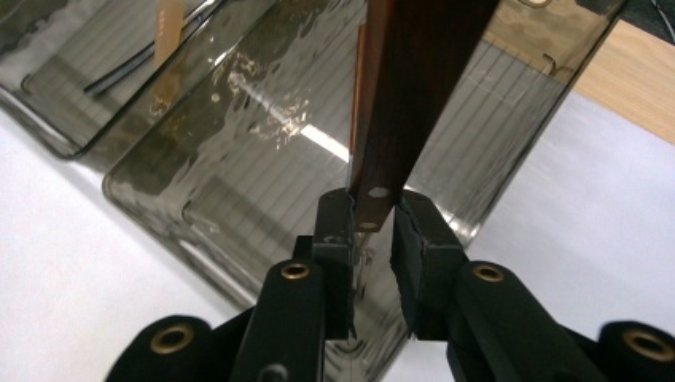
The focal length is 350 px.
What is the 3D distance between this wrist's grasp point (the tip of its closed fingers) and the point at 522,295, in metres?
0.057

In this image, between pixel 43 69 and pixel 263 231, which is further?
pixel 43 69

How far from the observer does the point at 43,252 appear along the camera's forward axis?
23.3cm

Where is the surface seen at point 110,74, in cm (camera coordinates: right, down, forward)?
(-17.3, -8.9, 26.2)

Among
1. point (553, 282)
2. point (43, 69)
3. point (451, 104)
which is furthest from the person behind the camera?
point (43, 69)

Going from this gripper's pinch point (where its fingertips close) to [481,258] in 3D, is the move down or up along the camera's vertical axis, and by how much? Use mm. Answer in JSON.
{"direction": "down", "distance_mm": 36}

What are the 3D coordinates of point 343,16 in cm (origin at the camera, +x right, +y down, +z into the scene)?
(0.5, -13.2, 26.0)

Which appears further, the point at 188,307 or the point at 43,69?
the point at 43,69

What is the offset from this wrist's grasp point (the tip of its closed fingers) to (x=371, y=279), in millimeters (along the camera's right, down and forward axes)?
(13, 49, 106)

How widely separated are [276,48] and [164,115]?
0.289 feet

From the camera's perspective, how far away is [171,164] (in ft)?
0.656

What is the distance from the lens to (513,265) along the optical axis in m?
0.217

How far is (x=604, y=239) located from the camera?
218 mm

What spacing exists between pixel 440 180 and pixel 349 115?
0.255 feet

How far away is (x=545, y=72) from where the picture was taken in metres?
0.250

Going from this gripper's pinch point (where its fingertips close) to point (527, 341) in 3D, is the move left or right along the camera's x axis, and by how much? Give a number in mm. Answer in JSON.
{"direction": "right", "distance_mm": 20}

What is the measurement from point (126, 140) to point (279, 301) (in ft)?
0.548

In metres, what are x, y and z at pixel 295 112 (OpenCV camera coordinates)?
(-0.030, -0.057, 0.249)

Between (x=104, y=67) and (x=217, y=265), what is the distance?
18.2 centimetres

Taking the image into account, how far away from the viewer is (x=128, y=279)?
0.226 meters

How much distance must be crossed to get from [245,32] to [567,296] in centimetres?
24.9

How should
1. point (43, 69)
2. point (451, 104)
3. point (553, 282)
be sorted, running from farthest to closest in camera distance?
point (43, 69) → point (451, 104) → point (553, 282)

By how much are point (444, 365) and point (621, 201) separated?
15.6cm

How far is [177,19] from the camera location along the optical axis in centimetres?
26.1

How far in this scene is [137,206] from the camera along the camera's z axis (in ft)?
0.574

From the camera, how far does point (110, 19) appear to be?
27.8cm
